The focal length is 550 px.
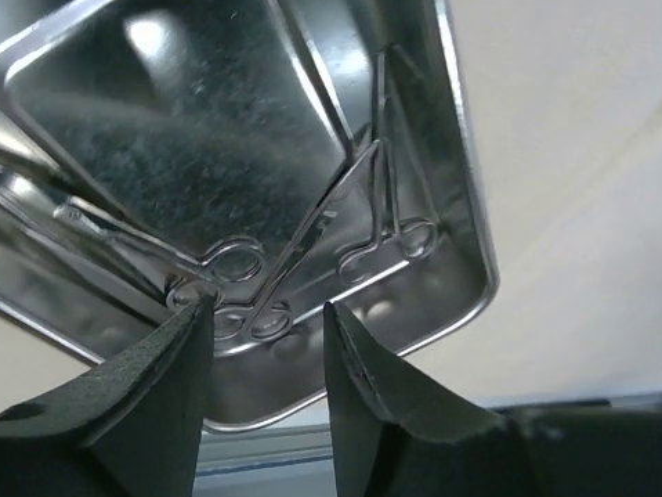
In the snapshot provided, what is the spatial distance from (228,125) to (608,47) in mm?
166

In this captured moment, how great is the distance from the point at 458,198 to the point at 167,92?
0.126m

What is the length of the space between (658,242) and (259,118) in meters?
0.328

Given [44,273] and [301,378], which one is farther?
[301,378]

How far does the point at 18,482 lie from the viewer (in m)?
0.047

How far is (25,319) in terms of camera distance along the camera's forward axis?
0.218m

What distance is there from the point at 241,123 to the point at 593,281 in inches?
12.27

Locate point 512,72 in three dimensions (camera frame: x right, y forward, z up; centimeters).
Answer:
(7.4, 22.7, 7.2)

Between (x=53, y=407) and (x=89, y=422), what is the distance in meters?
0.011

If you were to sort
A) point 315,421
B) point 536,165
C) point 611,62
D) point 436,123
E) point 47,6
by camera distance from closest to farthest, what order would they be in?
point 47,6 < point 436,123 < point 611,62 < point 536,165 < point 315,421

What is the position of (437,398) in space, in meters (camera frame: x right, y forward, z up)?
(0.016, 0.083, -0.022)

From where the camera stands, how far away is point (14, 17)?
0.142 metres

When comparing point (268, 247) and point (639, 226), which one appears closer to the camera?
point (268, 247)

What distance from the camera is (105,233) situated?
206 millimetres

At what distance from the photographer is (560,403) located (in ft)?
1.973

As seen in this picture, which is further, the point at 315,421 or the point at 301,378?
the point at 315,421

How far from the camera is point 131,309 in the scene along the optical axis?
245 mm

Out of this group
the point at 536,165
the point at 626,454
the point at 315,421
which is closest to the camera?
the point at 626,454

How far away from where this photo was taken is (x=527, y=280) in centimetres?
36.4

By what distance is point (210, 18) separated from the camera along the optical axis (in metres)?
0.164

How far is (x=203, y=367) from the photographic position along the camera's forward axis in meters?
0.131

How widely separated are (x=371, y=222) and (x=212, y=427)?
0.418 ft

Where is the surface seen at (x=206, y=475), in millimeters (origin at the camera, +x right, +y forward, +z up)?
(-96, 412, -175)
